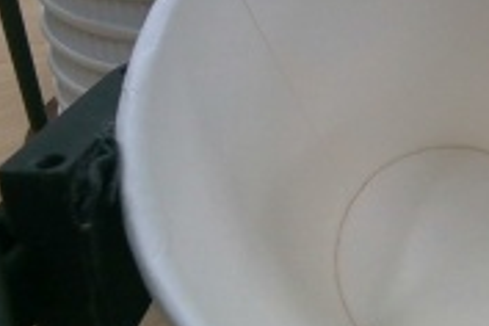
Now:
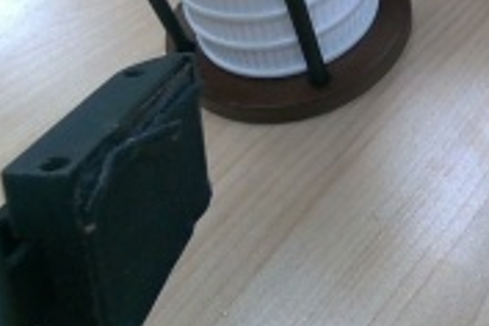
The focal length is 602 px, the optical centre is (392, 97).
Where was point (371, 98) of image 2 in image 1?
hidden
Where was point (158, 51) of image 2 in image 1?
[10, 148]
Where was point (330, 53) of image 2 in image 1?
hidden
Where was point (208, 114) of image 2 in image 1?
hidden
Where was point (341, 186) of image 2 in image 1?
out of view
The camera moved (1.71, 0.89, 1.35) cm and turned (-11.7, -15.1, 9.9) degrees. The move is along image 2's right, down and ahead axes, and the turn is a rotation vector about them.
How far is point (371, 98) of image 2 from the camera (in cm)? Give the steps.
In image 1: hidden, so can't triangulate
Depth ≈ 23.8 cm
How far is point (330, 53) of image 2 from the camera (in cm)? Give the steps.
In image 1: hidden, so can't triangulate
Depth ≈ 23.3 cm
